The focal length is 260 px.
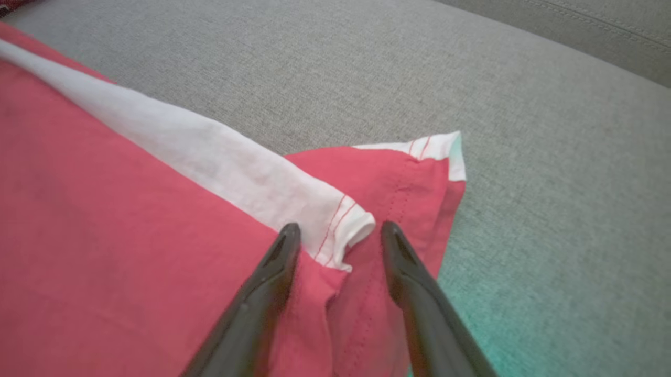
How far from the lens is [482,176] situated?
0.392 feet

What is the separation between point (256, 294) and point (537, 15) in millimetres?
390

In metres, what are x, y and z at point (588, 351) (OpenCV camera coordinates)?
(0.091, 0.052, 0.088)

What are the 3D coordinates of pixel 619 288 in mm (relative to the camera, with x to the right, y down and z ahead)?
(112, 31, 96)

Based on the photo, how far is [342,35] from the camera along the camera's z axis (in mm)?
174

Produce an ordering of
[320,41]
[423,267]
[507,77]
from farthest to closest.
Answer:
[320,41]
[507,77]
[423,267]

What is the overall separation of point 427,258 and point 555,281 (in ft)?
0.165

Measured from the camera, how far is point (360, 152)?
125 mm

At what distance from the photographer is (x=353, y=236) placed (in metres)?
0.105

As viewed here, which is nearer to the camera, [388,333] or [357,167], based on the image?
[388,333]

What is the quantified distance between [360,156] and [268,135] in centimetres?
5.1

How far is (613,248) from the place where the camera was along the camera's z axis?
10.3 cm

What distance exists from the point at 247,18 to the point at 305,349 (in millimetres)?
225

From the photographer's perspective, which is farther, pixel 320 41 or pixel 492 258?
pixel 320 41

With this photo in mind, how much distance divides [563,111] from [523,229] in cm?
8.4

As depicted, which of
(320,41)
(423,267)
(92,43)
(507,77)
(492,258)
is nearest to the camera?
(423,267)

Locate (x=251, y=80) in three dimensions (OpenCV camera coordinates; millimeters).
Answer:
(-51, -79, 156)

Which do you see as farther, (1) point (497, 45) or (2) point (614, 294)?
(1) point (497, 45)

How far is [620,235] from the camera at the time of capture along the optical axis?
10.5 cm

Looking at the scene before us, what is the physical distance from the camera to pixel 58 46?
0.199 metres

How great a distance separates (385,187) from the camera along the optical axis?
11.5 cm

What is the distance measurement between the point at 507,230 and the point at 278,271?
9.5 centimetres

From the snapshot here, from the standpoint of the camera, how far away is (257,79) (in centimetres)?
15.6
